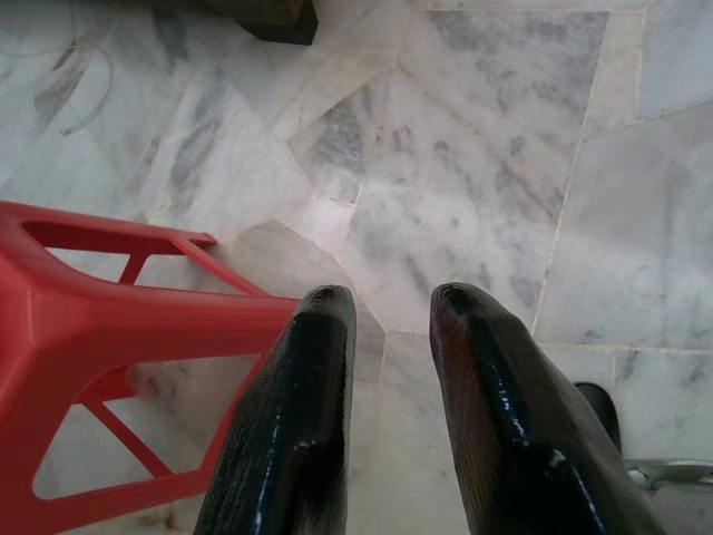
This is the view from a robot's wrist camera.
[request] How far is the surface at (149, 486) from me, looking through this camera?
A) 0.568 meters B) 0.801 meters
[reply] A
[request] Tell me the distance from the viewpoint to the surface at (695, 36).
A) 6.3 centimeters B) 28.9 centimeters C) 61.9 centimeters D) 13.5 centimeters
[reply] C
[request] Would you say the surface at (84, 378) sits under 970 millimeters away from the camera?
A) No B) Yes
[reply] B
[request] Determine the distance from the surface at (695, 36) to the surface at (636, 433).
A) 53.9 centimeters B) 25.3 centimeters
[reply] A
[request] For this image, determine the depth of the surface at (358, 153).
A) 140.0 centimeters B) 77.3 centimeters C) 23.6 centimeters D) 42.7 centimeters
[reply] B
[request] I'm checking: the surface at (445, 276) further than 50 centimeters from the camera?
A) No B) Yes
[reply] B
